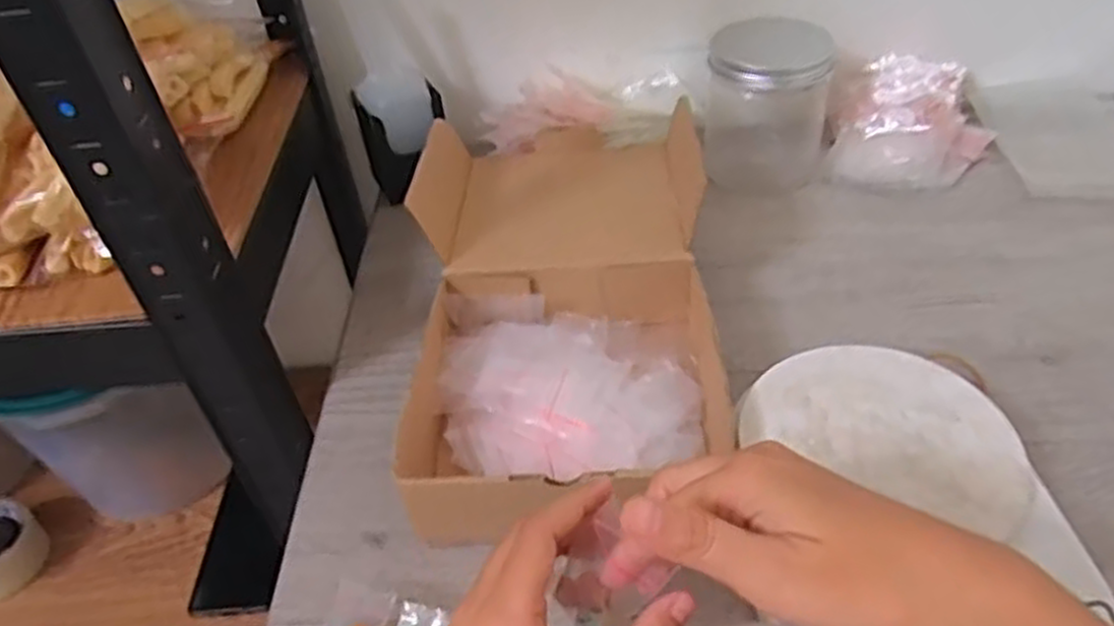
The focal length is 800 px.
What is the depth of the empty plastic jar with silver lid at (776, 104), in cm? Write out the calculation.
Edge pixels: (766, 17), (766, 193)
True size ≈ 13.4 cm
Size in pixels = 193 - 17 = 176 px
Depth = focal length * true size / size in pixels = 800 * 13.4 / 176 = 60.9 cm
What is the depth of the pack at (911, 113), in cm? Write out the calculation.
Edge pixels: (832, 132), (995, 132)
True size ≈ 12.9 cm
Size in pixels = 995 - 832 = 163 px
Depth = focal length * true size / size in pixels = 800 * 12.9 / 163 = 63.3 cm
